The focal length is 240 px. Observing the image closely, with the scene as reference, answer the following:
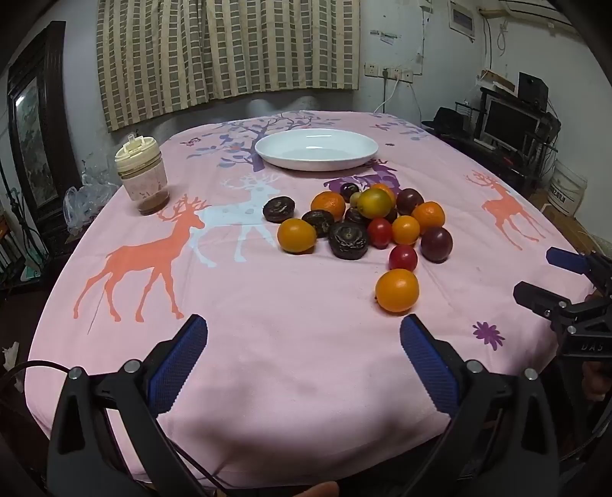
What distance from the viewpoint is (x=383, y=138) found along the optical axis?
1.901 feet

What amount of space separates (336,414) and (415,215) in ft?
0.760

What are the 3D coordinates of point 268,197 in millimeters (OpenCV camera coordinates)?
(-53, -83, 349)

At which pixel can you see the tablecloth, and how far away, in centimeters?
(306, 344), 17.5 centimeters

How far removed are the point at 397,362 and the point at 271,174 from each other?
1.178 feet

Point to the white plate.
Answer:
(367, 151)

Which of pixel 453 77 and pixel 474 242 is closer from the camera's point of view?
pixel 474 242

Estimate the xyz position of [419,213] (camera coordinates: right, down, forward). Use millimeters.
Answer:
(140, -46, 256)

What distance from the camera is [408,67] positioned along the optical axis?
1012 mm

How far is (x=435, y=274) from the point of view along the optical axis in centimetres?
22.0

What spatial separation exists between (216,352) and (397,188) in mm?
356

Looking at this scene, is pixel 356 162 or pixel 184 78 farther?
pixel 184 78

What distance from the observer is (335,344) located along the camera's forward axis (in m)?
0.173

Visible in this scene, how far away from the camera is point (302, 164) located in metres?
0.369

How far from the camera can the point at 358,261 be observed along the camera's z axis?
0.243 m

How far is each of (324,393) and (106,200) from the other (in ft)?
4.428

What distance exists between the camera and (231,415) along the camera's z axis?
0.127m

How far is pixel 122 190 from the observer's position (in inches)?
15.75

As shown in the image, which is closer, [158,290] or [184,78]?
[158,290]
